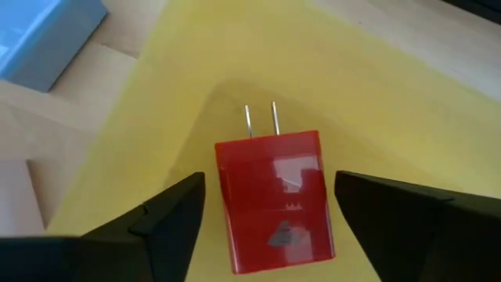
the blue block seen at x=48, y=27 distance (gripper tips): 12cm
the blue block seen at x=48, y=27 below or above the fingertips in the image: above
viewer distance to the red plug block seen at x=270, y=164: 10cm
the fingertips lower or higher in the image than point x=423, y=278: higher
